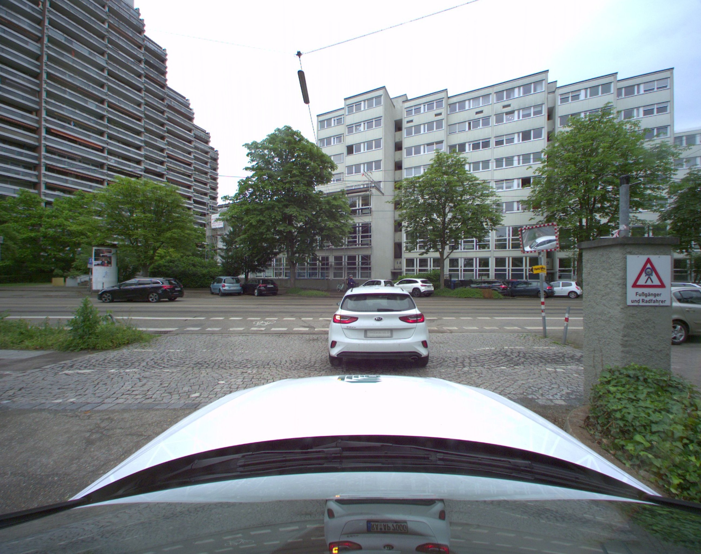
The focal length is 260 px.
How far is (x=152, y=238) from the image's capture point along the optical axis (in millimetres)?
21683

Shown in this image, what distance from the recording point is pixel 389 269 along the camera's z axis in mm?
35196

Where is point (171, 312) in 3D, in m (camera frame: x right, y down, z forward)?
(-8.08, 1.60, 11.53)

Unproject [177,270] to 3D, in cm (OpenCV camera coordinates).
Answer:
(-1853, -56, 2735)

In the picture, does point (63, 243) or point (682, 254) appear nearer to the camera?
point (682, 254)

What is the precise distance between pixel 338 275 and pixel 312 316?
2148 centimetres

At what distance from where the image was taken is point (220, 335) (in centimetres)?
767

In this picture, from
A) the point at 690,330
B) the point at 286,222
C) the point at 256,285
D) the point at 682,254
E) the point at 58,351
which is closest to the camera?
the point at 58,351

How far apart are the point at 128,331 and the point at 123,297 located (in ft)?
39.0

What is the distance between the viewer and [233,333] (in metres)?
8.00

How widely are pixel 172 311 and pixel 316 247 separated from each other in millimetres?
16715

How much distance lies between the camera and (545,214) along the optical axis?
30.4 m

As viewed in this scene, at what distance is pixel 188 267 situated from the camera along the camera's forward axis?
90.8 ft

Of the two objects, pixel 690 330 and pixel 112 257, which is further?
pixel 112 257

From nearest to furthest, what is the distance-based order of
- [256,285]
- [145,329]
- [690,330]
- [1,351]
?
[1,351], [690,330], [145,329], [256,285]

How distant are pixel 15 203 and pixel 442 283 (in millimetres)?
51619

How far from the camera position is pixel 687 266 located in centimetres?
3084

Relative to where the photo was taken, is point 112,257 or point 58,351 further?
point 112,257

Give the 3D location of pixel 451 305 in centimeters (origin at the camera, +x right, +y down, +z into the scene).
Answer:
(540, 168, 1477)

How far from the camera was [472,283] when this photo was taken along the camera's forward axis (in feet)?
77.2

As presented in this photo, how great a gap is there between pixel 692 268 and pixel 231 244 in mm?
51194

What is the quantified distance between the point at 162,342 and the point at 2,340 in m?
3.71

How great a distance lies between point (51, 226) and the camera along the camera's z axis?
3267cm
